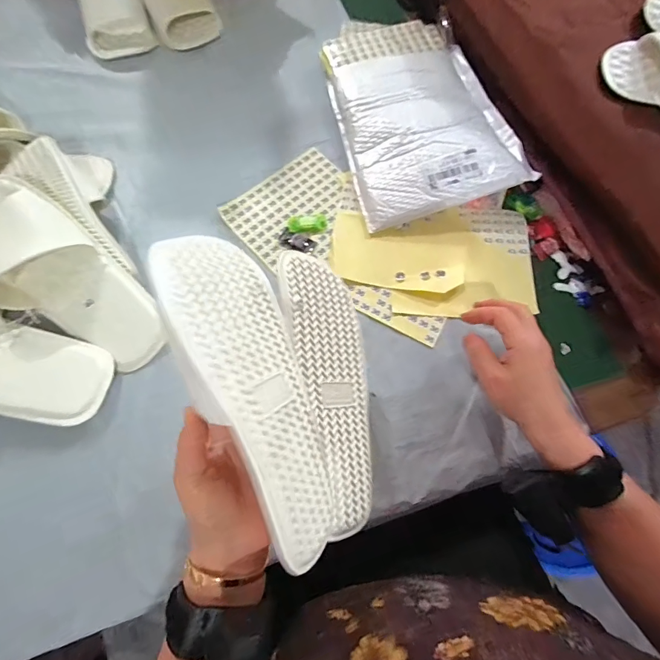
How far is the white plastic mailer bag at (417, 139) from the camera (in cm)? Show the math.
Opposite edges: (358, 23), (423, 217)
Physical size ≈ 28.9 cm
Apparent size = √((423 − 358)² + (217 − 23)²) = 205 px
Focal length ≈ 400 px
Depth = focal length × physical size / apparent size = 400 × 28.9 / 205 = 56.4 cm
